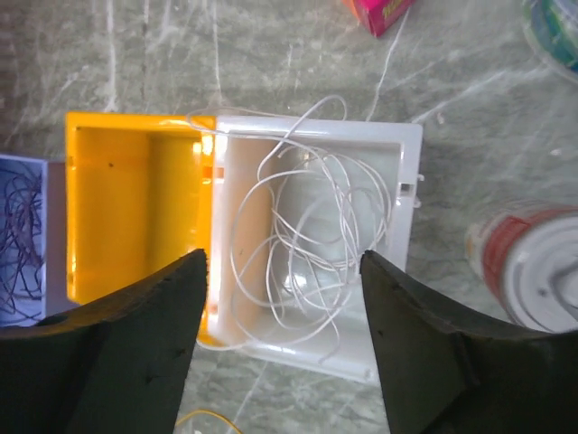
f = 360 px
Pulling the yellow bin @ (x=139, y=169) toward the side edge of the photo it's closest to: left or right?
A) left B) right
A) left
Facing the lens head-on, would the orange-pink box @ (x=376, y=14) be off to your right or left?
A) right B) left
B) left
